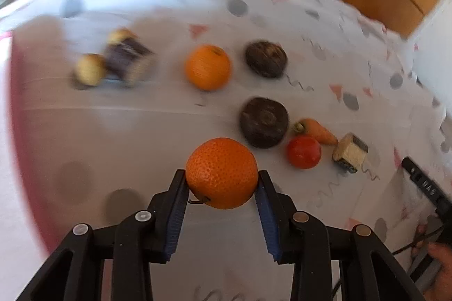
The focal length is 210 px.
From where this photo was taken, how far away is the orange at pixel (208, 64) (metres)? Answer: It's 0.168 metres away.
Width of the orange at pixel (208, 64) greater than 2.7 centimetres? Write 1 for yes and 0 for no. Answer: 1
